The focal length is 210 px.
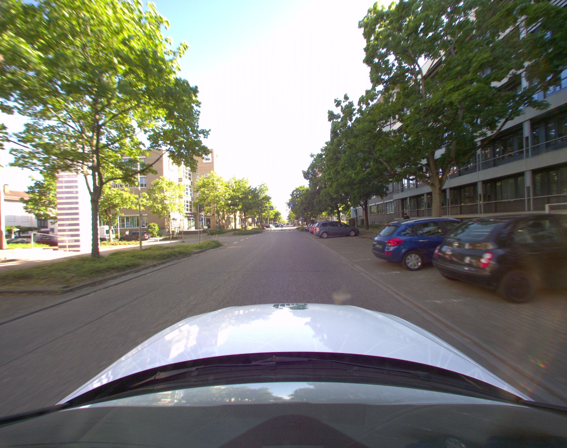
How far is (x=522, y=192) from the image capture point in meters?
16.9

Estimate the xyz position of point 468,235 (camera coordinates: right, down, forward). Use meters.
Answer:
(3.93, 0.27, 4.61)

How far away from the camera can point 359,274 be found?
6.43m

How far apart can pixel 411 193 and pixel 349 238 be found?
57.2ft

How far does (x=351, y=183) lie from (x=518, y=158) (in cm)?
1375

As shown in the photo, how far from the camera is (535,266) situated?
362 centimetres

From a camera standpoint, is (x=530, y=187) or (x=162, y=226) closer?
(x=530, y=187)

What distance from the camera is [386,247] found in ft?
21.4

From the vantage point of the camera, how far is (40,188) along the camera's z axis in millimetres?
32253

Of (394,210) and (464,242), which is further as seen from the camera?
(394,210)

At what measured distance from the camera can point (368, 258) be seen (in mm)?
8605

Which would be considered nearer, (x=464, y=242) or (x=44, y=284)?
(x=464, y=242)

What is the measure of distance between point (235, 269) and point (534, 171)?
2254cm

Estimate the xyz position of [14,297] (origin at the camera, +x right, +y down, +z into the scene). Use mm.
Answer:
(-6719, 1807, 5227)

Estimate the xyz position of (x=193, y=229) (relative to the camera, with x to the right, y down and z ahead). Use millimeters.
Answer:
(-21319, 1405, 48100)

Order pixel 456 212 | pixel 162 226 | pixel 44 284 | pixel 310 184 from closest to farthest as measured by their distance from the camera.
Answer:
pixel 44 284 < pixel 456 212 < pixel 310 184 < pixel 162 226

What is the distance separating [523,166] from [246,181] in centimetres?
3499

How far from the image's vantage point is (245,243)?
19.2 m

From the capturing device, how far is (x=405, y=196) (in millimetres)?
30959

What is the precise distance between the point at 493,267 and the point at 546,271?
82 cm

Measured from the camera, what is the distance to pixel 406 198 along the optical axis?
108 feet

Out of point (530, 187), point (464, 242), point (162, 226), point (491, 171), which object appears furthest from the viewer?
point (162, 226)

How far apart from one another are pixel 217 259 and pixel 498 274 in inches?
385
